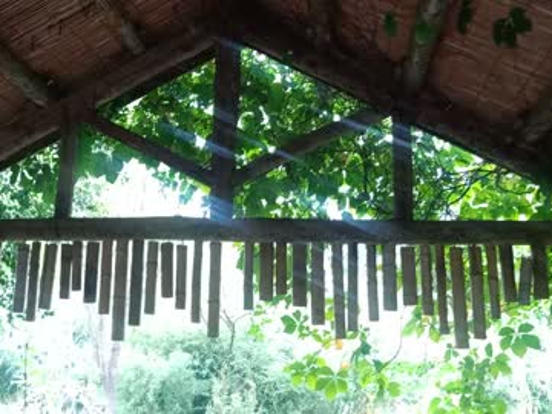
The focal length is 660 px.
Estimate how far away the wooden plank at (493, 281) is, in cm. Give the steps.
Edges: (490, 244), (496, 318)
Physical size ≈ 29.8 cm
Size in the image = √((496 - 490)² + (318 - 244)²) = 74 px
Distance from the camera = focal length · physical size / size in the image = 660 · 29.8 / 74 = 265.8 cm
